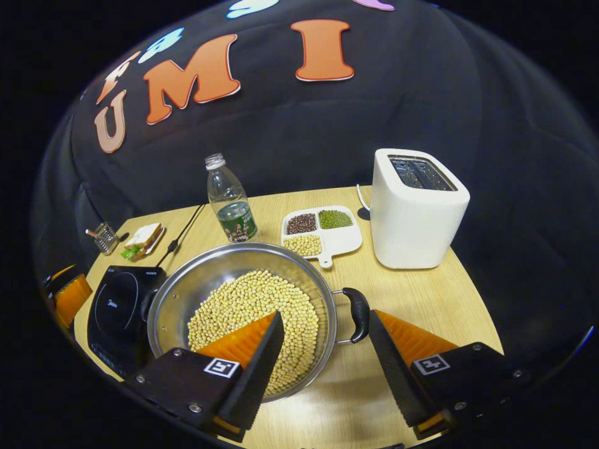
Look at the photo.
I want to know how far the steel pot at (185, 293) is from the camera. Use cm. 25.6
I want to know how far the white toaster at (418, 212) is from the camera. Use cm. 21.2
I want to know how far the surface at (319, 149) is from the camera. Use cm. 50.6
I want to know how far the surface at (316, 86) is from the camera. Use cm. 36.9
